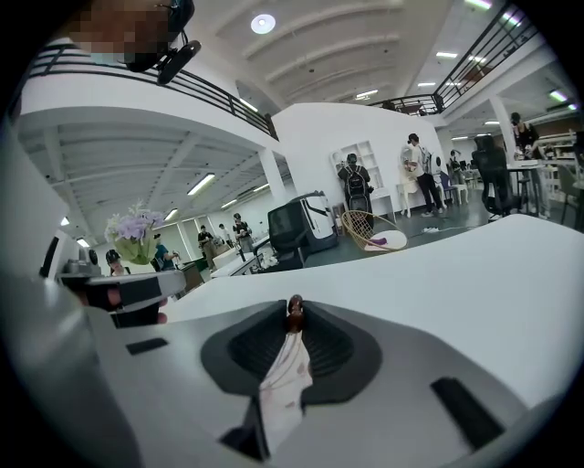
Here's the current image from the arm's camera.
Prompt: Say which is nearer to the lens: the surface at <301, 258> or the surface at <342, 155>.
Response: The surface at <301, 258>.

Prompt: Checking: how far is the surface at <286, 195> from my camera right now? Roughly is fine.
Response: Roughly 3.1 meters.

Prompt: Please identify which of the surface at <351, 242> and the surface at <338, 184> is nearest the camera.
Response: The surface at <351, 242>.

Prompt: Is the surface at <386, 175> at less than 2 meters from the camera? Answer yes or no.
Response: No.

Prompt: Let me know the depth of the surface at <189, 127>. Roughly is fine.
Response: Roughly 1.3 meters.

